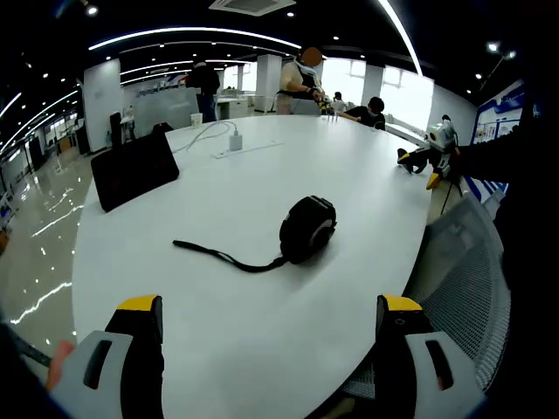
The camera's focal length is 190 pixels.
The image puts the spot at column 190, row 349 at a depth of 15.6 cm.
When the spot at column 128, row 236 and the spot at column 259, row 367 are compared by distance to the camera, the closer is the spot at column 259, row 367.
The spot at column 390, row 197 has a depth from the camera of 45.5 cm.
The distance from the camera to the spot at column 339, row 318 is 20.5 cm.
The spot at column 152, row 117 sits 87.5 cm from the camera.
